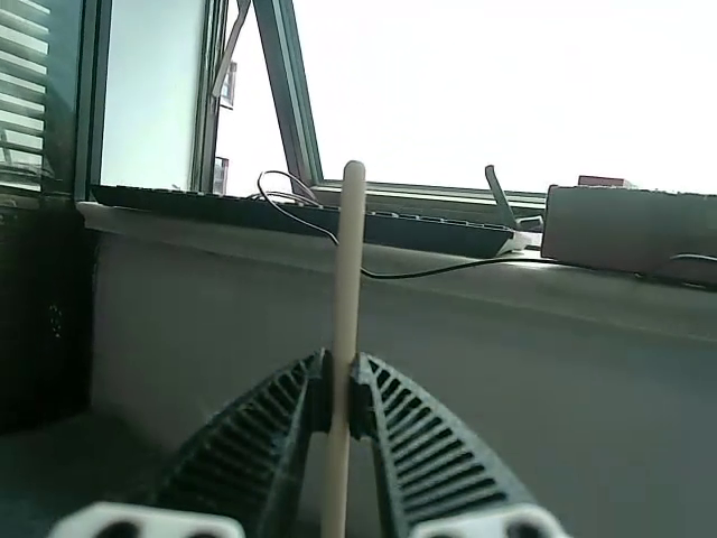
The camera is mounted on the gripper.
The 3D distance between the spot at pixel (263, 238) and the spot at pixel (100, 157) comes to 0.312 m.
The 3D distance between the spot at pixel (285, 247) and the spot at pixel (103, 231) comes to 0.326 m.
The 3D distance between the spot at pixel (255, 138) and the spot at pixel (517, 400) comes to 0.634 m.
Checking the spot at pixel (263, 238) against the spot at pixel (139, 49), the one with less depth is the spot at pixel (263, 238).
